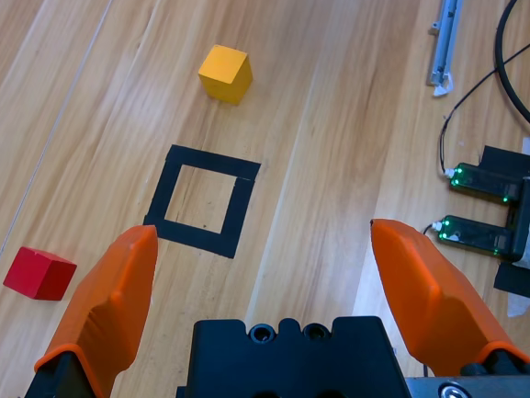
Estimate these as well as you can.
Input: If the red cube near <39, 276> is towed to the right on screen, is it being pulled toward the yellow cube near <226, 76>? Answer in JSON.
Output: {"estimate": "yes"}
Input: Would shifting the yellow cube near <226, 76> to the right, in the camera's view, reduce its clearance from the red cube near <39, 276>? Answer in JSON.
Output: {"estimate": "no"}
